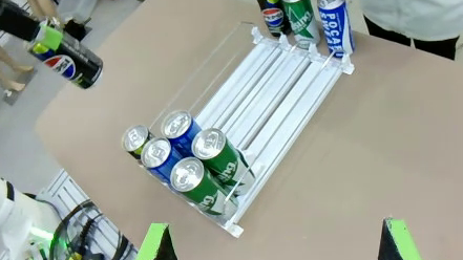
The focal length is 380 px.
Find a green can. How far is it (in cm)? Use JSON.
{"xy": [212, 147], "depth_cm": 52.0}
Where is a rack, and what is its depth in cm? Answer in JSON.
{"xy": [270, 86], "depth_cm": 73.9}
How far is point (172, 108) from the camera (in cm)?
78.6
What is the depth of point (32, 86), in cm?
266.2
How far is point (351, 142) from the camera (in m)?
0.629
